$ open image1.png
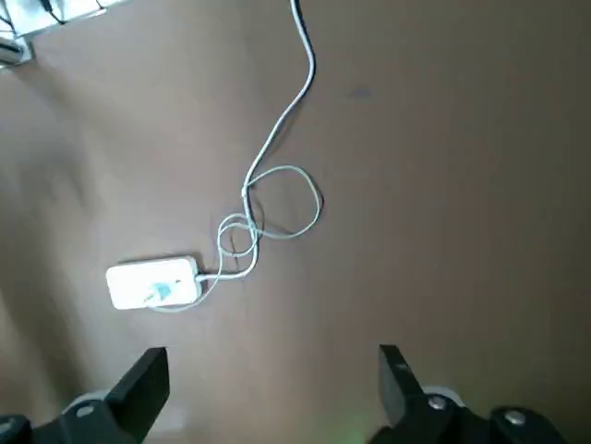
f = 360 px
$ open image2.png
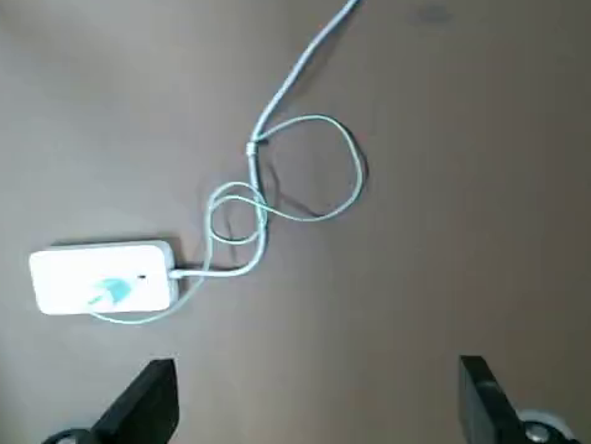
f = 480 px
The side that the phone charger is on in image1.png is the left.
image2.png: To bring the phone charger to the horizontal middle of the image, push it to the right.
